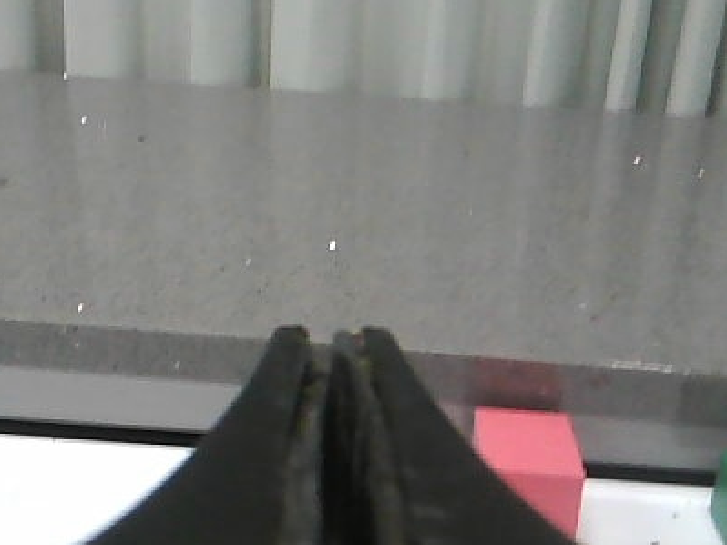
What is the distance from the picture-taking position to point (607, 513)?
0.609m

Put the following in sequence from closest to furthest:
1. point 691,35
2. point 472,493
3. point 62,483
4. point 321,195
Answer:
point 472,493 → point 62,483 → point 321,195 → point 691,35

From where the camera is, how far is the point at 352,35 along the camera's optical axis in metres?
1.170

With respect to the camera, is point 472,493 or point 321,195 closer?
point 472,493

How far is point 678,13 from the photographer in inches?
44.55

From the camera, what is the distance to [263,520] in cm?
7.4

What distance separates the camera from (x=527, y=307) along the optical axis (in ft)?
2.163

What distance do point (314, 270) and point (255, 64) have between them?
581 mm

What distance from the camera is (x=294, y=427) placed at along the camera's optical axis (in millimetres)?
95

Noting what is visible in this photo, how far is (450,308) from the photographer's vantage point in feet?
2.135

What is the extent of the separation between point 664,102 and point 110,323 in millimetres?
851

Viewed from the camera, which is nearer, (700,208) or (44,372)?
(44,372)

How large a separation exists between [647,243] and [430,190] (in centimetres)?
20.6

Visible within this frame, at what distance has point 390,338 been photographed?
12.3cm

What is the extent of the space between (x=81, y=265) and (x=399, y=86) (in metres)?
0.622

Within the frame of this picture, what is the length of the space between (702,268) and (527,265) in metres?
0.141

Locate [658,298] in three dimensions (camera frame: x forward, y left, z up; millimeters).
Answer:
(682, -221, -18)

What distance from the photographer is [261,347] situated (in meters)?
0.604

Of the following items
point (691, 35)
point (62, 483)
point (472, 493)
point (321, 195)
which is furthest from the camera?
point (691, 35)

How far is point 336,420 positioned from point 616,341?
53.1 centimetres

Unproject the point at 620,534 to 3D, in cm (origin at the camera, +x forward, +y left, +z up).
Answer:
(59.2, -16.2, -16.5)

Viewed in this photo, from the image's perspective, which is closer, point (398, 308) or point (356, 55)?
point (398, 308)

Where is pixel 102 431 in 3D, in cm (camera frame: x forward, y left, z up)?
(65.0, 18.6, -11.2)
